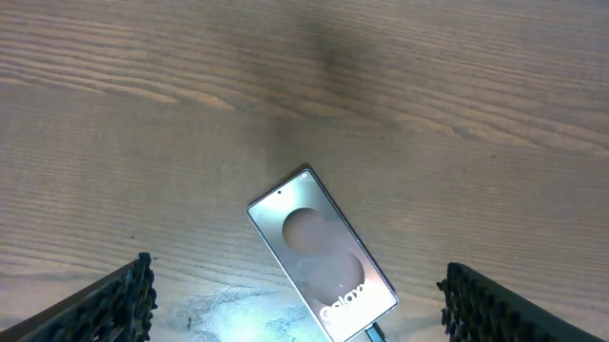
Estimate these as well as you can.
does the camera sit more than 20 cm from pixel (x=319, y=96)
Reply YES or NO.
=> YES
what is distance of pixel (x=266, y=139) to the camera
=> 33.0 cm
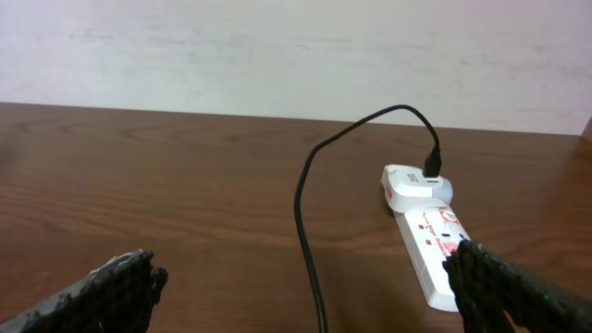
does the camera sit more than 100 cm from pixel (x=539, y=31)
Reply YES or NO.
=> NO
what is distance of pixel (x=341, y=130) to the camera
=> 57.0 cm
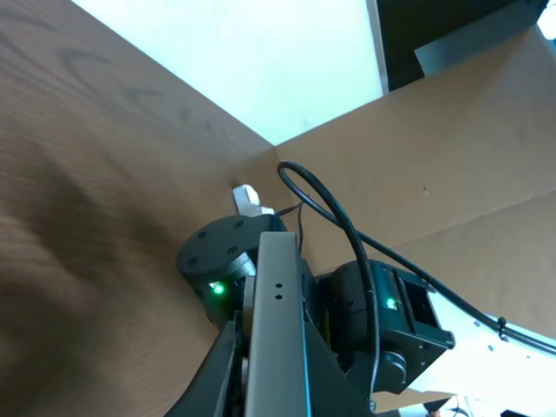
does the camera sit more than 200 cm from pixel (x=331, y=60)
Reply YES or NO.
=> NO
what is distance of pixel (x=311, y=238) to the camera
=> 107.4 cm
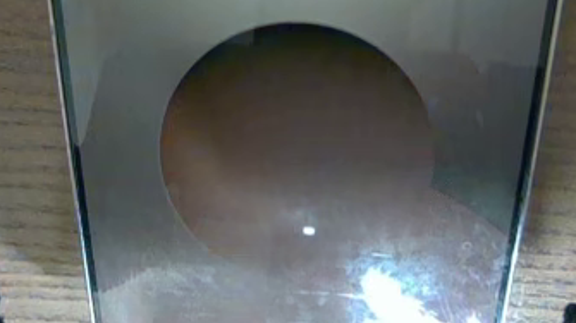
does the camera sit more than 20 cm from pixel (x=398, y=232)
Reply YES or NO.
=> NO
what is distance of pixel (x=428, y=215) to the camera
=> 9.8 cm
